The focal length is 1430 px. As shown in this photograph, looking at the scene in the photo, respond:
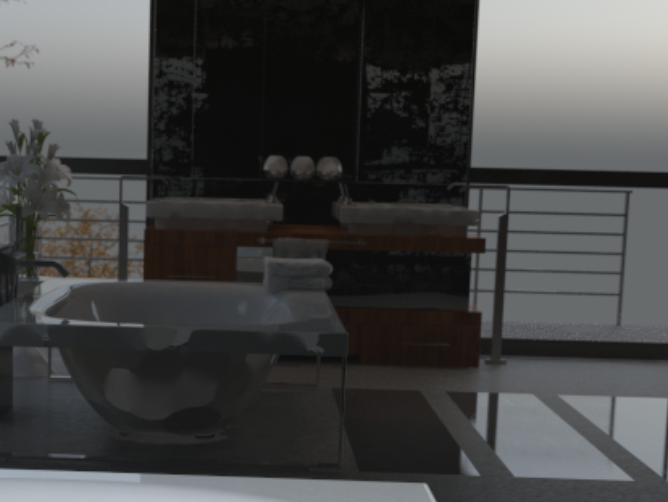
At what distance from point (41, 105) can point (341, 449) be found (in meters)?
1.23

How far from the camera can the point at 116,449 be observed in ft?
12.7

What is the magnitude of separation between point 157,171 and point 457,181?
80cm

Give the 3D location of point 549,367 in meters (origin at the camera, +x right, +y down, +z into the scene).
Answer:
(0.58, 0.31, 3.91)

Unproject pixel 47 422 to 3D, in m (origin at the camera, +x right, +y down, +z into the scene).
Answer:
(-0.78, 0.47, 3.84)

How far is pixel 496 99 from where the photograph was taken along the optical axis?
12.6 ft

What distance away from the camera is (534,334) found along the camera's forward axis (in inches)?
154

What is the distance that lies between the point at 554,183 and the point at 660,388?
62 cm

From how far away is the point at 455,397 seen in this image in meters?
3.90

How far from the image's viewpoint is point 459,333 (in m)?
3.89

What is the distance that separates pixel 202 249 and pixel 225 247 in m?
0.06

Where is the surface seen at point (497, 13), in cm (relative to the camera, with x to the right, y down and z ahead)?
(42, -61, 384)

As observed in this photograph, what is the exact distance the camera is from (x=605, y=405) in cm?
392

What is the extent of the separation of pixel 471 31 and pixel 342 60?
342 mm

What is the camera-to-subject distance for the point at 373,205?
3.85m

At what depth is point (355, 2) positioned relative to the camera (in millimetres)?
3819

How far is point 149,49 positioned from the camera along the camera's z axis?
3795 mm

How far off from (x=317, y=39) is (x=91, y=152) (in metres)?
0.66
